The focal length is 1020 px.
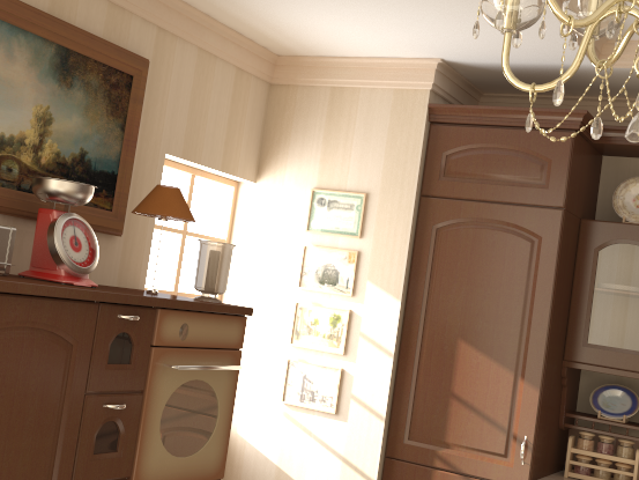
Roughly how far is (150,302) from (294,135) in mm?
1692

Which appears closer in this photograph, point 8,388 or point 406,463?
point 8,388

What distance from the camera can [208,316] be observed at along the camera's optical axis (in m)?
3.57

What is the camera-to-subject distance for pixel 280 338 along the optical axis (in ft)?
15.2

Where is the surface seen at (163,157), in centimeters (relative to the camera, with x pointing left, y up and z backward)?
(62, 33, -406)

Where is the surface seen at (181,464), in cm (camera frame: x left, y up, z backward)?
(47, -77, -352)

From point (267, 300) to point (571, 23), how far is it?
3.37m

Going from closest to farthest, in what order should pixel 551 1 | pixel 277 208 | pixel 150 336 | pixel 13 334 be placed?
pixel 551 1 → pixel 13 334 → pixel 150 336 → pixel 277 208

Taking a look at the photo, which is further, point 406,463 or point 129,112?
point 406,463

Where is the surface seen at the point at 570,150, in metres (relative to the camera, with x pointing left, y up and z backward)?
(-1.00, 0.36, -4.21)

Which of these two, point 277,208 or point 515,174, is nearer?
point 515,174

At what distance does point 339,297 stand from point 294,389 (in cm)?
45

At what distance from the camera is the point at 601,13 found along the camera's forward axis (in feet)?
4.65

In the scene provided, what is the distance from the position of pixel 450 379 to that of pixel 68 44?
2.07 m

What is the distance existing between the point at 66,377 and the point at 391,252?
1873 millimetres

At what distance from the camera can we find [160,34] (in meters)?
3.95

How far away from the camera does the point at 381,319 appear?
4.43 meters

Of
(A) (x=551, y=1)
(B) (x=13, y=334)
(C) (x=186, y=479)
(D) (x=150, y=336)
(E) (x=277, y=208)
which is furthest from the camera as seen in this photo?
(E) (x=277, y=208)

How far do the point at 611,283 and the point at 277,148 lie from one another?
1558mm

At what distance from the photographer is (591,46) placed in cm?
165

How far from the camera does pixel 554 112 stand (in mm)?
4222

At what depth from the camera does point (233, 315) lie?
3.78 m

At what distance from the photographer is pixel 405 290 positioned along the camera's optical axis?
443 centimetres
